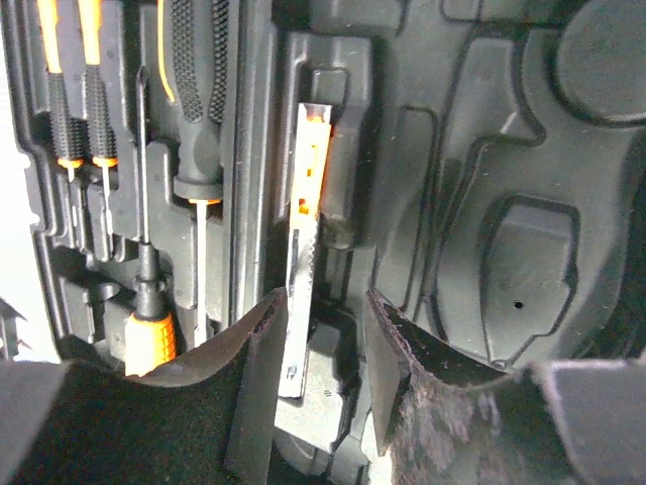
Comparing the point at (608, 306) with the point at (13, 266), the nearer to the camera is the point at (608, 306).
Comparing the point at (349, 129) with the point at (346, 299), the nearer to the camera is the point at (349, 129).
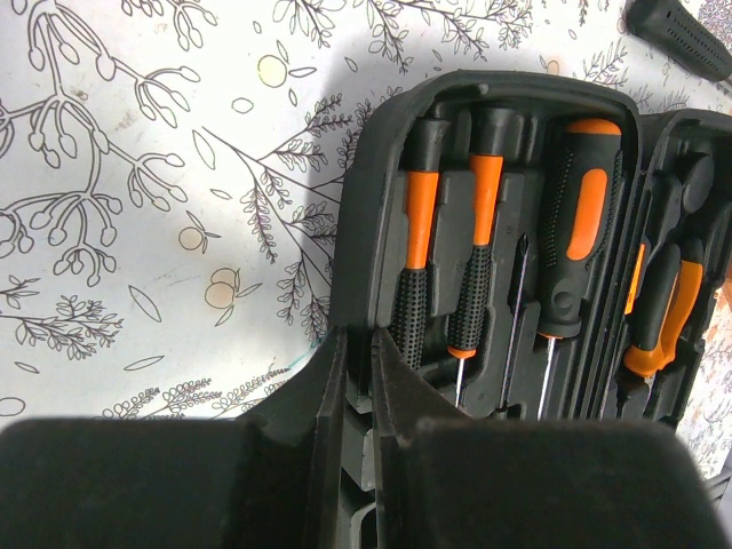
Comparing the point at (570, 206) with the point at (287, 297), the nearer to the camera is the point at (287, 297).
